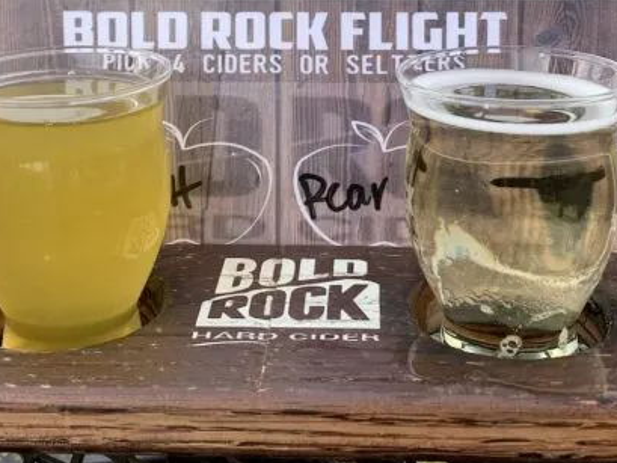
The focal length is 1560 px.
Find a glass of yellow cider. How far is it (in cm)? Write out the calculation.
Location: (62, 189)
Endpoints: (59, 50), (68, 346)
Size in the image = √((68 − 59)² + (346 − 50)²) = 296 px
Actual size ≈ 8.7 cm
Distance = focal length × actual size ÷ size in the image = 1560 × 8.7 ÷ 296 = 45.9 cm
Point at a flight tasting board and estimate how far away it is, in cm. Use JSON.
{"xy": [297, 287], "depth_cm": 50.4}
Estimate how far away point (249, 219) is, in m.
0.544
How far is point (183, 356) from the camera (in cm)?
45.8
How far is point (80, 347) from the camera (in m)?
0.465
